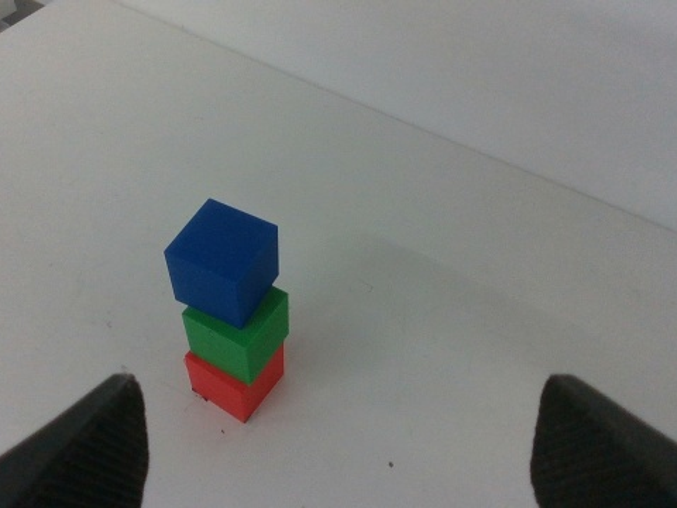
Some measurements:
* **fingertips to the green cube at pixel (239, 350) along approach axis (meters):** 0.25
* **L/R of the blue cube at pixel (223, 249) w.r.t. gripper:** left
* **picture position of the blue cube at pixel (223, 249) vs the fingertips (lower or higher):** higher
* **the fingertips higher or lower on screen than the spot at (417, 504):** higher
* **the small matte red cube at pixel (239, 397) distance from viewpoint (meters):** 0.43
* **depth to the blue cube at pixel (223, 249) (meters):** 0.37
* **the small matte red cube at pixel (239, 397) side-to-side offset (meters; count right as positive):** -0.05
